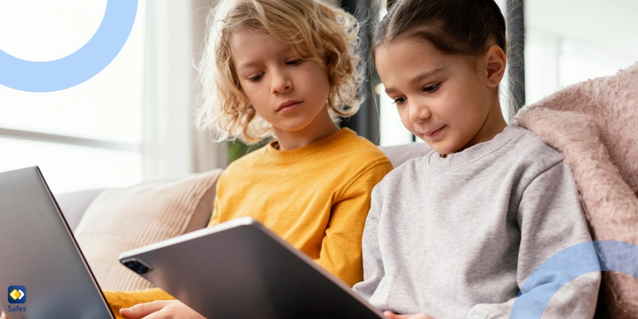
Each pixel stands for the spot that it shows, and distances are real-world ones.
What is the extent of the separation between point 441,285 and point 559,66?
2.64m

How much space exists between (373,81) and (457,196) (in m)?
0.38

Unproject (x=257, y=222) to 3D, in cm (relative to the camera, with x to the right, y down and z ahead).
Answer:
(-6, 6, 53)

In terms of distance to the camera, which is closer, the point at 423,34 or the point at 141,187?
the point at 423,34

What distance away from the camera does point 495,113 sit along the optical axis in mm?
970

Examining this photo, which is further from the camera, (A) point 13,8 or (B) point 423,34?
(A) point 13,8

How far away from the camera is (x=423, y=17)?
0.93 metres

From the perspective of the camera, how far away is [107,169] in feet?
10.1

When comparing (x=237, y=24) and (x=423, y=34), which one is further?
(x=237, y=24)

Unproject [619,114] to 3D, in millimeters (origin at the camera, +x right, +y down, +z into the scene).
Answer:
(449, -67, 838)

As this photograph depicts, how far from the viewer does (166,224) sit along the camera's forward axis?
1.47 m

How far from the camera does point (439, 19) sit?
93 centimetres

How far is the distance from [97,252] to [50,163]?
5.05 ft

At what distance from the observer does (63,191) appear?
2.83 meters

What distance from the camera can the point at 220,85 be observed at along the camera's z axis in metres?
1.44

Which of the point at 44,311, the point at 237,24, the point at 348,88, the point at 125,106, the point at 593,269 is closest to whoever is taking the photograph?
the point at 593,269

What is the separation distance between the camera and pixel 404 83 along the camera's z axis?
919mm

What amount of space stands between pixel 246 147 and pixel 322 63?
2.07 metres

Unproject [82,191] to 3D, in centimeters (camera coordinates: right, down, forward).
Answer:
(-79, 11, 188)

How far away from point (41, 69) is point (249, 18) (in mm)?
1864

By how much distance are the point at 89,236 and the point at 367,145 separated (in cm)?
83

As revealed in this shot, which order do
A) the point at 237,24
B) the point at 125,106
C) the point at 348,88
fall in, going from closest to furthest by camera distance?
the point at 237,24 → the point at 348,88 → the point at 125,106

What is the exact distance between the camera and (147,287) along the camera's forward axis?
1403 mm
